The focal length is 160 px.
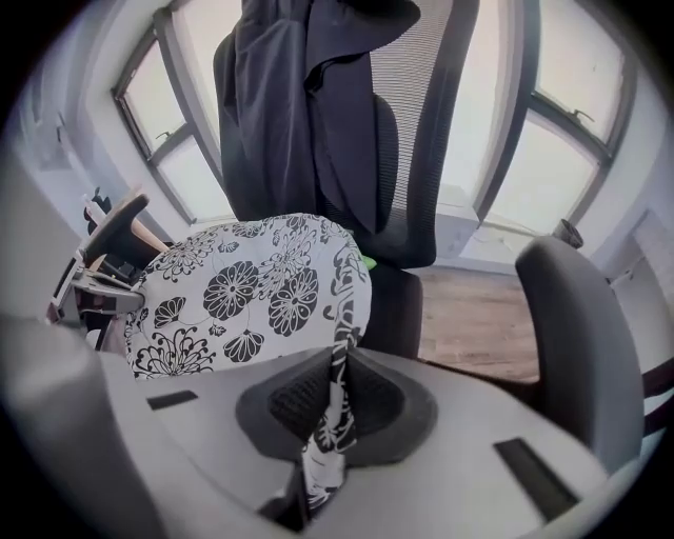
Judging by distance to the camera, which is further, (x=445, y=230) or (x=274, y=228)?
(x=445, y=230)

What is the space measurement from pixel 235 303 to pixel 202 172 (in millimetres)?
1387

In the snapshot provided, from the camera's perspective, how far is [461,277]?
762mm

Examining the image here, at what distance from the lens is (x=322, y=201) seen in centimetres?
23.3

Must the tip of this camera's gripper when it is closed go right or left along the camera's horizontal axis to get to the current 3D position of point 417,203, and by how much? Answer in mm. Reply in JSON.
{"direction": "right", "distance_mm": 112}

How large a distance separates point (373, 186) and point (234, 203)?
327 millimetres

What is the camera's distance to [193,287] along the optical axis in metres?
0.200

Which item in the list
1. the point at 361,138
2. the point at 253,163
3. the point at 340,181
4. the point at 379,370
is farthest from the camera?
the point at 253,163

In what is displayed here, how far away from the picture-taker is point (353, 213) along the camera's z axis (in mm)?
212

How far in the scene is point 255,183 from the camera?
0.262 m

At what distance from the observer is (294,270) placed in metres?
0.179

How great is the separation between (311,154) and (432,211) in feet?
0.587

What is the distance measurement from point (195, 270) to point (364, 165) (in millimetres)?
293

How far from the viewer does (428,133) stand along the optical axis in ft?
0.436

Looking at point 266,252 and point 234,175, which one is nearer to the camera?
point 266,252

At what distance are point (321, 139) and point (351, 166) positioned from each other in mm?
54

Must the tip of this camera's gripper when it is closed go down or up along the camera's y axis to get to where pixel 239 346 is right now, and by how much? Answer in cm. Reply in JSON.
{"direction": "down", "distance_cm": 3.4}

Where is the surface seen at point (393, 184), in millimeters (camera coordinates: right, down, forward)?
(71, -108, 181)

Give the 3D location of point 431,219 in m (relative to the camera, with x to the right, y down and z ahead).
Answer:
(0.127, -0.069, 0.192)

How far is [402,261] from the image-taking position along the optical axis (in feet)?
0.838

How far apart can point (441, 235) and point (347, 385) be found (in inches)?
28.88

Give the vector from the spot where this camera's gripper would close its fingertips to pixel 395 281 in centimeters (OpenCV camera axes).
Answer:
(9.9, -3.5, 13.7)

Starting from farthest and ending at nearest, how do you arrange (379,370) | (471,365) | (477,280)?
1. (477,280)
2. (471,365)
3. (379,370)

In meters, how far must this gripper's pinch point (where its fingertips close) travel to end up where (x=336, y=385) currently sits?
0.028

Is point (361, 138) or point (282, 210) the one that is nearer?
point (361, 138)

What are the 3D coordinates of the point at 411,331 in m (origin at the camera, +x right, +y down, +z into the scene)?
(0.103, 0.085, 0.203)

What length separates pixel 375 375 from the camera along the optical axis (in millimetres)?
71
